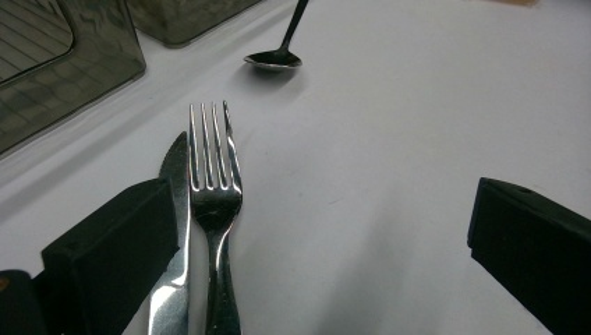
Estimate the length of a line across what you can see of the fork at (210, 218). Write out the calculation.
Real size: about 1.7 cm
Endpoints: (194, 218), (234, 218)
Size in pixels = 234 - 194 = 40 px
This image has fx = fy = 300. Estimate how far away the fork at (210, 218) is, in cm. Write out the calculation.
Depth = focal length * real size / size in pixels = 300 * 1.7 / 40 = 12.8 cm
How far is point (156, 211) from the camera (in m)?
0.072
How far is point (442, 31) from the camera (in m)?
0.262
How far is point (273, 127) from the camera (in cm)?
17.1
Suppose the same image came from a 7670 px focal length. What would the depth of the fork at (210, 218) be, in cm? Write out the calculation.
Depth = focal length * real size / size in pixels = 7670 * 1.7 / 40 = 326.0 cm
